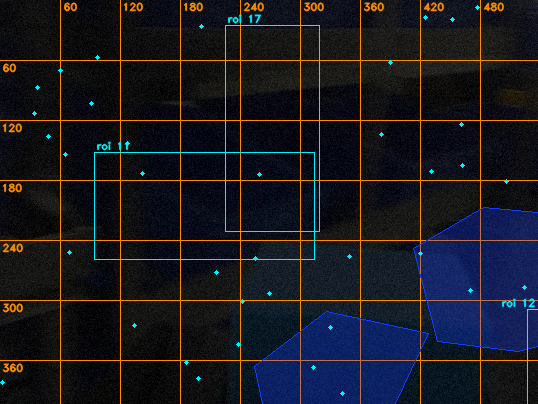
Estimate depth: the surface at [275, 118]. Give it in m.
around 1.80 metres
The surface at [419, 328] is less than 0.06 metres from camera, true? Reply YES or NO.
NO
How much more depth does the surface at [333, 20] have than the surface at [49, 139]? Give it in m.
around 0.36 metres
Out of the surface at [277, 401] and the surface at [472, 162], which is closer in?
the surface at [277, 401]
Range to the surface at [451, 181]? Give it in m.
around 1.94 metres
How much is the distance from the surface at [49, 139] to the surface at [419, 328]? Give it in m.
around 0.97 metres
